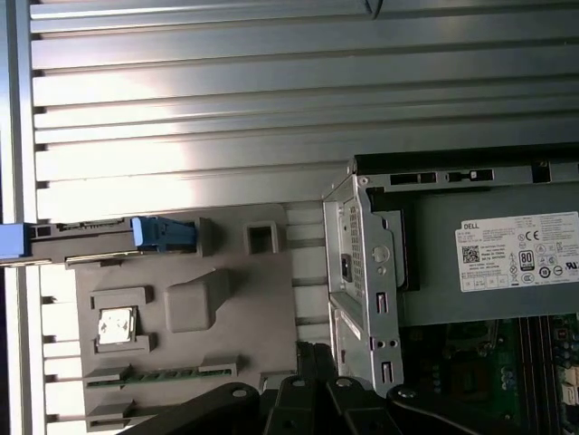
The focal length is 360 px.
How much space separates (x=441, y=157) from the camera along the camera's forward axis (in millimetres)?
205

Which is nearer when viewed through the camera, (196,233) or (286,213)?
(196,233)

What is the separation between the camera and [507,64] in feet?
1.265

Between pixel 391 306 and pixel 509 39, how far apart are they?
0.362 m

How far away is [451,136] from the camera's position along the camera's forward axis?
381 mm

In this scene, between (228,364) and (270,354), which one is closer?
(228,364)

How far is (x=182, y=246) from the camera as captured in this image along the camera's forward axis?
293 mm

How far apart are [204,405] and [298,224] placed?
28.3 centimetres

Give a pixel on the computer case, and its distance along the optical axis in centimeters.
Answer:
[362,273], 20.4 centimeters

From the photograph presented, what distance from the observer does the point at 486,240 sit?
0.704 feet

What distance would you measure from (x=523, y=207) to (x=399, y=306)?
0.320 feet

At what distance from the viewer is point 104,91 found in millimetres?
377

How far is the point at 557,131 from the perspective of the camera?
38.3 centimetres

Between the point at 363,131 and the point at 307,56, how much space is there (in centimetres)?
10.1

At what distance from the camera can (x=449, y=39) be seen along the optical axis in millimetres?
386

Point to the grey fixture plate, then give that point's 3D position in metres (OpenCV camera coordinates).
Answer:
(245,300), at (-0.045, 0.079, 0.363)

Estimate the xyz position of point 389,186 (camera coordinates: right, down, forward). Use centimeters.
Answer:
(5.7, -2.1, 20.5)

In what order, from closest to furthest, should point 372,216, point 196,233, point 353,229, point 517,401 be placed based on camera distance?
point 372,216 < point 353,229 < point 196,233 < point 517,401

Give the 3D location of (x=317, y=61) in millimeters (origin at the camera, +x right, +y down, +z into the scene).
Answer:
(30, -173, 382)
